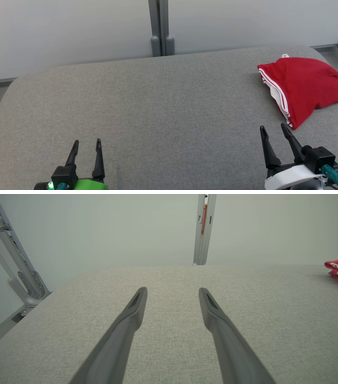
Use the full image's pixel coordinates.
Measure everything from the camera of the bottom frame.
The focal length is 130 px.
(1) Need the closer of the surface at [220, 294] and the surface at [282, 359] to the camera.
A. the surface at [282, 359]
B. the surface at [220, 294]
Solution: A
(2) Need the closer of the surface at [202, 253] and the surface at [272, 273] to the camera.
A. the surface at [272, 273]
B. the surface at [202, 253]
Solution: A
(3) Need the closer of the surface at [194, 365] and the surface at [273, 272] to the camera.
A. the surface at [194, 365]
B. the surface at [273, 272]
Solution: A
(4) The surface at [272, 272] — depth?
A. 0.41 m
B. 0.70 m
Solution: A
